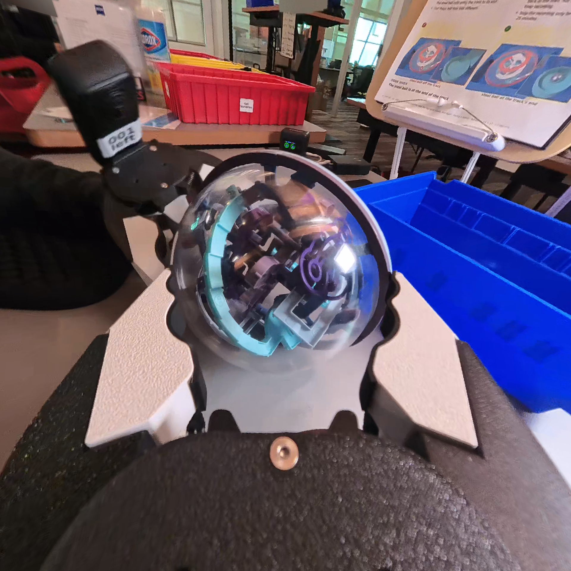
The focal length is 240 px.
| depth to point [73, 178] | 28cm |
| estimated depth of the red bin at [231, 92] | 65cm |
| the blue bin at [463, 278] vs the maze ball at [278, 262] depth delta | 9cm |
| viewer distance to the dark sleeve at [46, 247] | 28cm |
